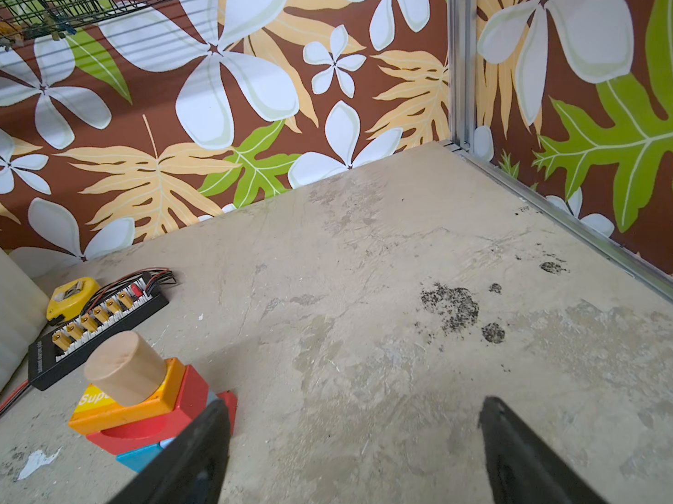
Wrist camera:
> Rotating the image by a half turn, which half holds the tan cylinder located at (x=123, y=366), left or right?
right
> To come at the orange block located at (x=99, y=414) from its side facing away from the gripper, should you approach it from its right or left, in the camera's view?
left
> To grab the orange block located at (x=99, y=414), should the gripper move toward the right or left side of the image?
left
